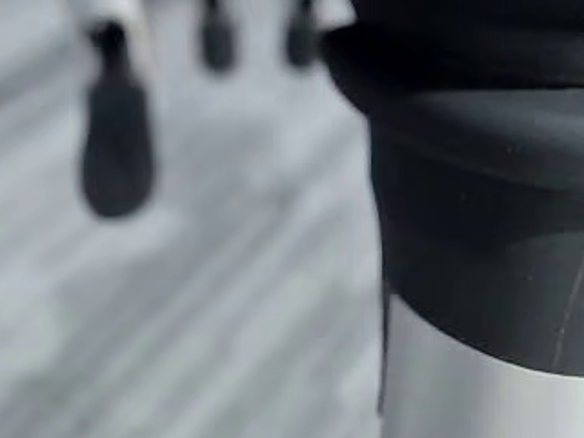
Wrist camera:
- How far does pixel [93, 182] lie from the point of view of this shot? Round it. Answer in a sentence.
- The range from the camera to pixel [93, 182] is 16 centimeters.
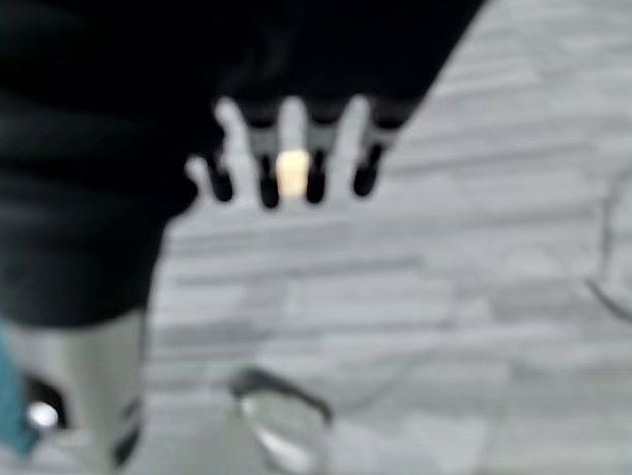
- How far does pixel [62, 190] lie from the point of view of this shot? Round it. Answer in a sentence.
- The range from the camera to pixel [62, 190] is 7 centimeters.
